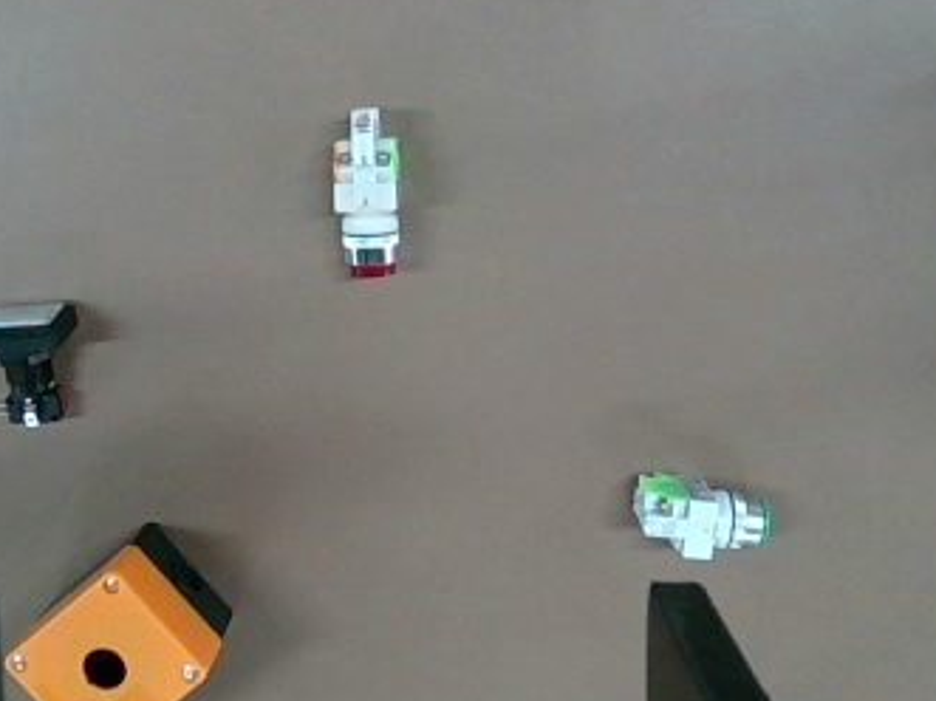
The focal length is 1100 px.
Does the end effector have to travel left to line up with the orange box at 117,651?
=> yes
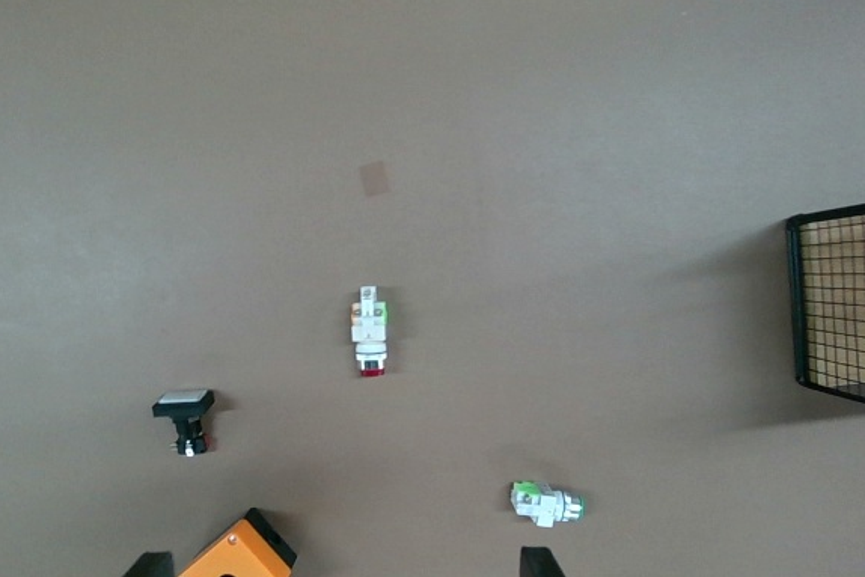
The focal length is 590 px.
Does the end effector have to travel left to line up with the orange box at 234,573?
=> yes
